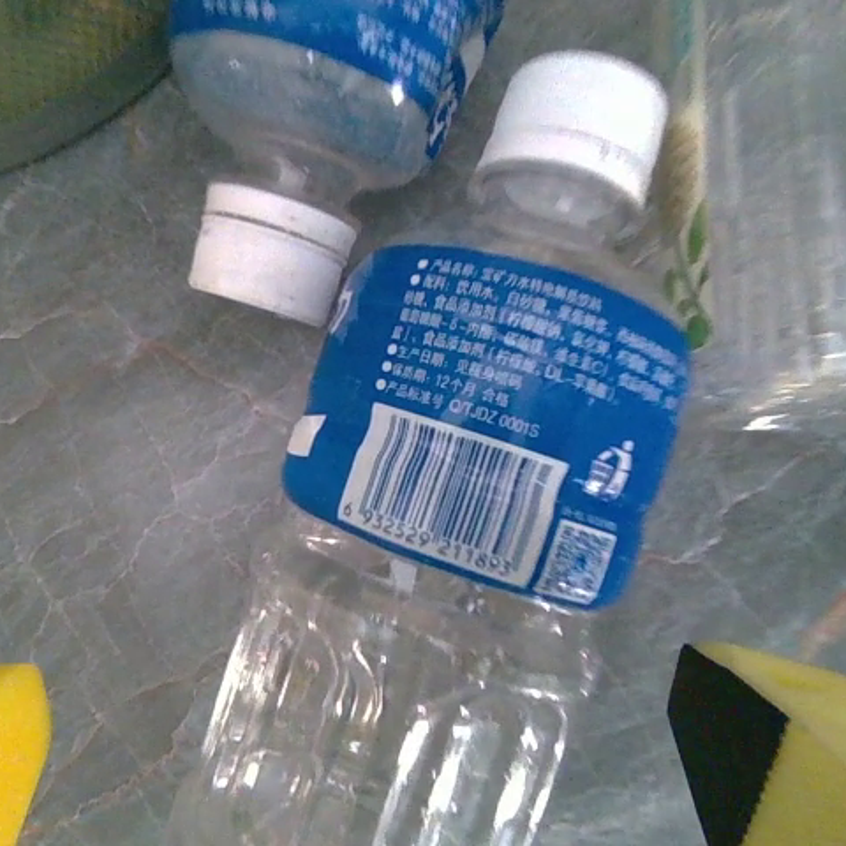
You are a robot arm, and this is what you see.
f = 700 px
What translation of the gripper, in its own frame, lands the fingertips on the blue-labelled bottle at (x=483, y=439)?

right: 18mm, up: 27mm, forward: 18mm

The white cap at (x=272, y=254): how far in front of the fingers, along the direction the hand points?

59mm

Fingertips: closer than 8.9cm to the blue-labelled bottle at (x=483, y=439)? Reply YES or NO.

YES

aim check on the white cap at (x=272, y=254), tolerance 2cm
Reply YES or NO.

NO

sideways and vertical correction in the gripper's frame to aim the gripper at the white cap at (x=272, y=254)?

left: 16mm, up: 45mm

